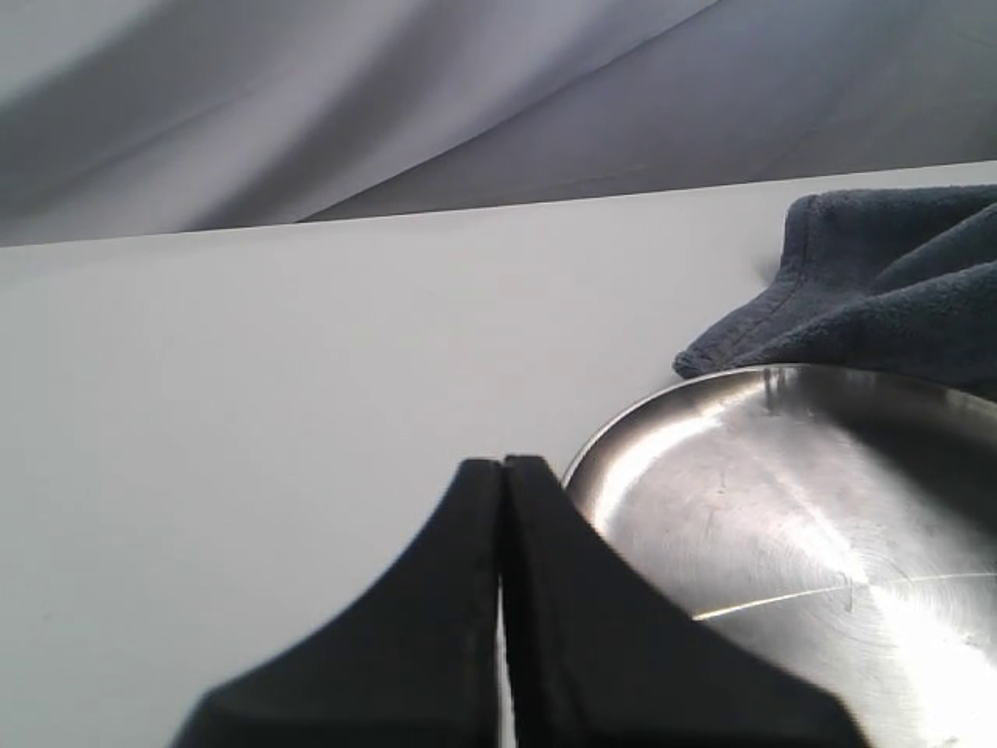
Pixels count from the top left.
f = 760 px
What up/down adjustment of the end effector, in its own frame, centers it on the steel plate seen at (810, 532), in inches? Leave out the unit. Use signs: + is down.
4.6
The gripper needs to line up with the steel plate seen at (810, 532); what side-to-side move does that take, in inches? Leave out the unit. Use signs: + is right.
5.1
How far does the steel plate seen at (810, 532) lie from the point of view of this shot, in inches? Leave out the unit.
12.8
